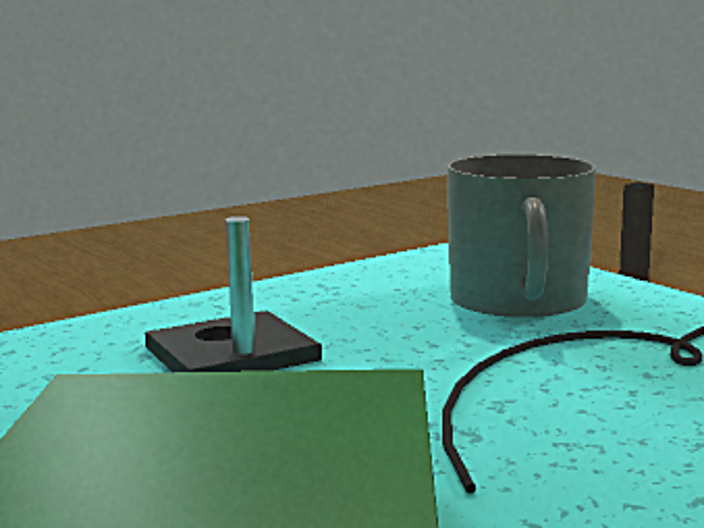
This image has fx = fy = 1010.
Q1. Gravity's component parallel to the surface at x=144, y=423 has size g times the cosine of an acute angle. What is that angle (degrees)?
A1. 90 degrees

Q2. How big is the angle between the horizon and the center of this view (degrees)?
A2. 15 degrees

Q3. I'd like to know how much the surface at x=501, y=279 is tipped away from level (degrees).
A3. 88 degrees

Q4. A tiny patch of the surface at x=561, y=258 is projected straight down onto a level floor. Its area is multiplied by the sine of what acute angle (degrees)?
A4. 2 degrees

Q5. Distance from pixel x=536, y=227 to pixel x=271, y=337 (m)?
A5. 0.142 m

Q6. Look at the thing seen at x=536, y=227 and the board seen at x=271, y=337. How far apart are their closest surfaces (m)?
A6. 0.104 m

